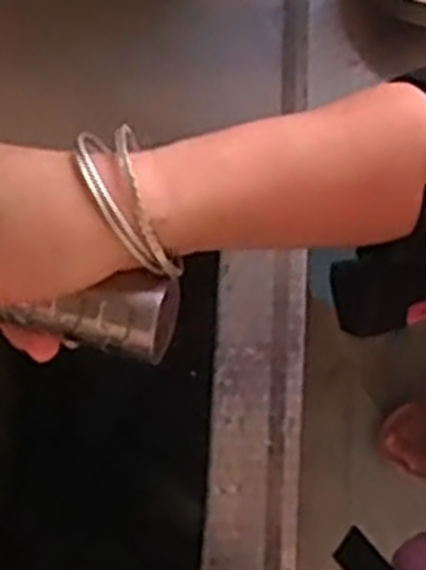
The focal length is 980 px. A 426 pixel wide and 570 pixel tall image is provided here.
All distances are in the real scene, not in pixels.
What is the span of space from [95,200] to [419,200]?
127 mm

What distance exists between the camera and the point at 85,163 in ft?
1.190

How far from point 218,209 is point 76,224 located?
0.169 ft

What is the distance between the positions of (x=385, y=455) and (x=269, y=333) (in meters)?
0.750

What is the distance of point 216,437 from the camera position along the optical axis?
2.115 ft

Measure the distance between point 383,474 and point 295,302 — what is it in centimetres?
75.8

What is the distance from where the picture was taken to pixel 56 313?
15.31 inches

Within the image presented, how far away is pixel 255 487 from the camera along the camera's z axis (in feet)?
2.096

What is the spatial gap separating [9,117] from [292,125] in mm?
691

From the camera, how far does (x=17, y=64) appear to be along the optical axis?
3.244 feet

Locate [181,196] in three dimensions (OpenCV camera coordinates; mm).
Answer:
(-11, -32, 360)

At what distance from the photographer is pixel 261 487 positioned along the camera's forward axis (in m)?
0.638

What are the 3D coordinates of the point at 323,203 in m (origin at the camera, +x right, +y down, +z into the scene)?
(0.043, -0.031, 0.378)

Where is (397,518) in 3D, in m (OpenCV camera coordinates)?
(0.248, 0.310, 1.339)

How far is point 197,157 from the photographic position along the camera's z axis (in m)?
0.370

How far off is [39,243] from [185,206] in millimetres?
54

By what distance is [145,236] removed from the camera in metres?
0.361

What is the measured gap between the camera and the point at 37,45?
0.982 metres
